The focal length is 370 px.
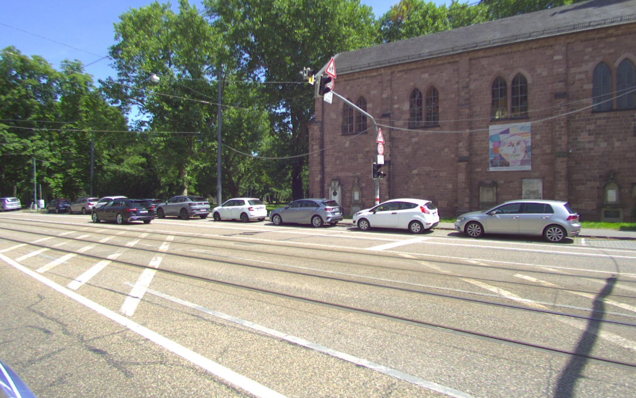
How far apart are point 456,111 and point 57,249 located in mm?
20585

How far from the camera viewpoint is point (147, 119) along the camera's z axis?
3335 centimetres

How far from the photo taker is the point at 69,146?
46.7 meters

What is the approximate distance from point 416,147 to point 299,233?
33.7ft

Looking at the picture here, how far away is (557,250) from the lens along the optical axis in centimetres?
1183

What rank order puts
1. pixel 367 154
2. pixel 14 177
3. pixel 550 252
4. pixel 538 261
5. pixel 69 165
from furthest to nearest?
pixel 14 177
pixel 69 165
pixel 367 154
pixel 550 252
pixel 538 261

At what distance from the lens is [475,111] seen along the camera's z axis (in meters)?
21.6

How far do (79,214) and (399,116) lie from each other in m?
30.3

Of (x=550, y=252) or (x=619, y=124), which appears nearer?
(x=550, y=252)

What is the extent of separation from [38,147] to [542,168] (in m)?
53.1

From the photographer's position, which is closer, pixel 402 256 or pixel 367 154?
pixel 402 256

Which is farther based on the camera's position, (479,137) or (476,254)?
(479,137)

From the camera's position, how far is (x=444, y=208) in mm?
22357

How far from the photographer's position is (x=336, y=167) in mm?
25513

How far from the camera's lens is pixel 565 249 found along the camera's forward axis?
12.0 meters

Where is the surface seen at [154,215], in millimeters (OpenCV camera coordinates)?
(-9004, 896, 19874)

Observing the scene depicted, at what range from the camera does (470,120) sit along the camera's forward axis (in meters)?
21.7

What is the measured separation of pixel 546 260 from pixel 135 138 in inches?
1499

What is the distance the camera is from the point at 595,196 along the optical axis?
1910 cm

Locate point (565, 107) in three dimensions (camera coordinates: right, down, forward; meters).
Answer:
(12.53, -4.49, 19.30)

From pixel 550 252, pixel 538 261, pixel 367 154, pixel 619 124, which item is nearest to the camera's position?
pixel 538 261

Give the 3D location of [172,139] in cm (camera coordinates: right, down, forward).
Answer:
(-1415, -559, 3509)

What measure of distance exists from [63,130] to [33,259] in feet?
153
